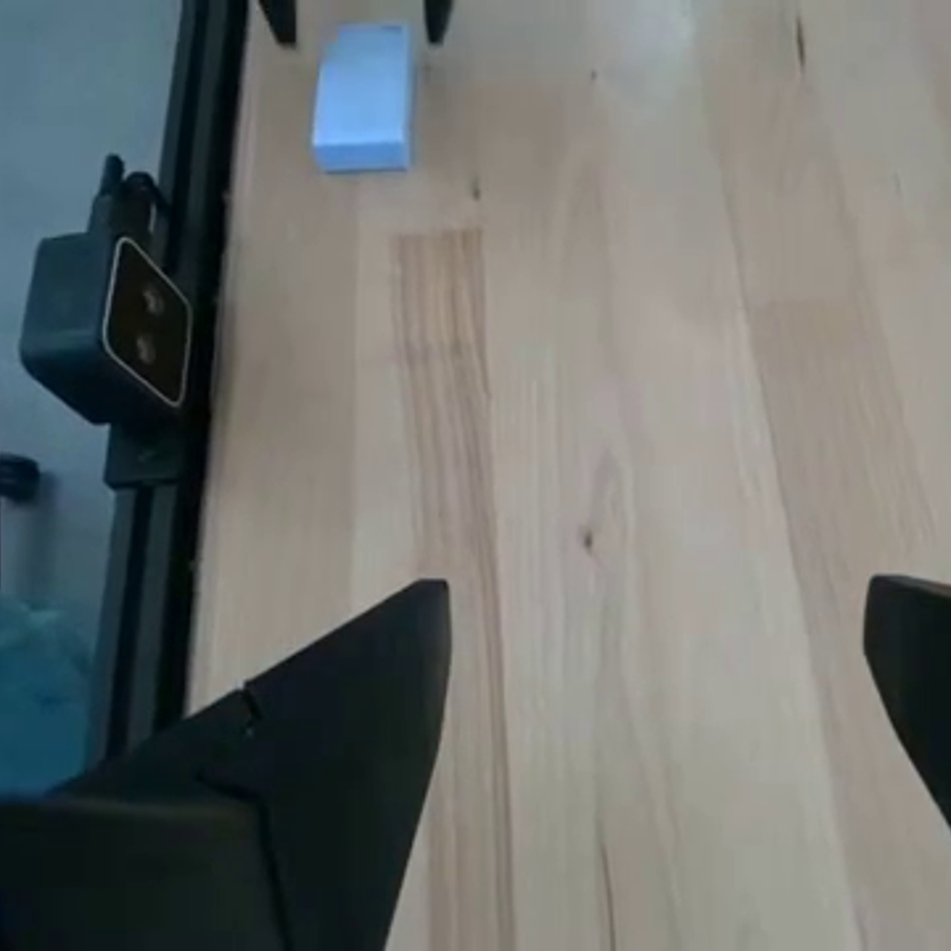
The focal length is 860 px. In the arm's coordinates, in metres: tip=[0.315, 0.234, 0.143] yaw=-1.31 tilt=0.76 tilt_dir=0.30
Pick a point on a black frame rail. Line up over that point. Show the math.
Black frame rail: at (165, 561)
Where the gripper would land: (648, 743)
Offset right in the picture ≈ -0.152 m
Offset up in the picture ≈ 0.054 m
Picture right, in the arm's axes = (cos(yaw), sin(yaw)) = (cos(-1.31), sin(-1.31)) = (0.258, -0.966)
Picture up, in the arm's axes = (-sin(yaw), cos(yaw)) = (0.966, 0.258)
Move = offset right · picture right + offset up · picture up = -0.152 · (0.258, -0.966) + 0.054 · (0.966, 0.258) = (0.013, 0.161) m
Target = tip + move = (0.315, 0.234) + (0.013, 0.161) = (0.328, 0.395) m
Distance to move = √(0.013² + 0.161²) = 0.162 m
Lined up before moving (within 0.02 m)? 0.162 ≥ 0.02, so no
